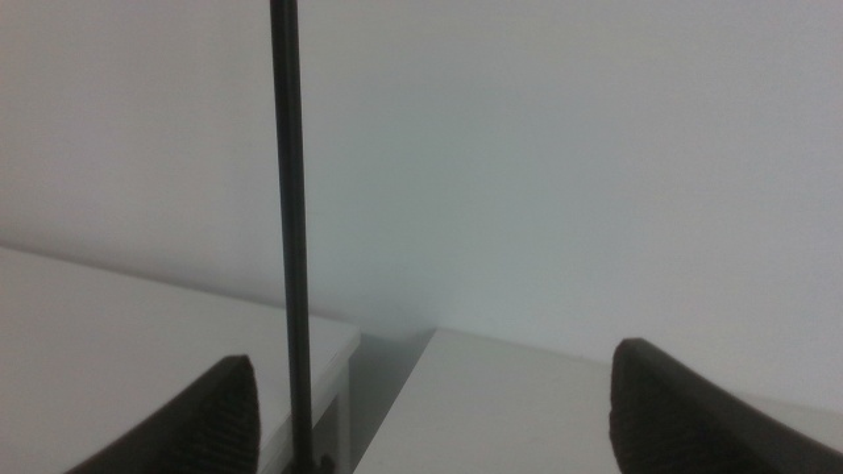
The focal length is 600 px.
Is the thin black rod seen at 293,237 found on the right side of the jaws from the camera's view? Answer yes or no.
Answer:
no
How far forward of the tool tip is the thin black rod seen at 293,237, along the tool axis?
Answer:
31.4 cm
